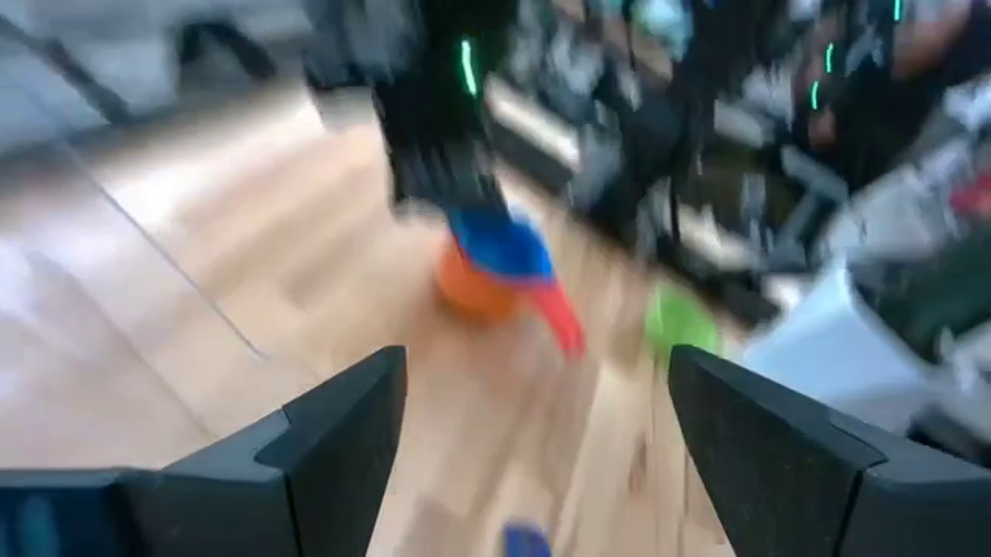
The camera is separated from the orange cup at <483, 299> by 0.38 m.
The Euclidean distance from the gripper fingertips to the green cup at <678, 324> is 0.44 m.
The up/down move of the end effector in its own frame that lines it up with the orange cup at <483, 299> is 0.09 m down.
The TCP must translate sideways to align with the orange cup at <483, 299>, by 0.02 m left.
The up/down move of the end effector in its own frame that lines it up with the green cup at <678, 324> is 0.16 m down.
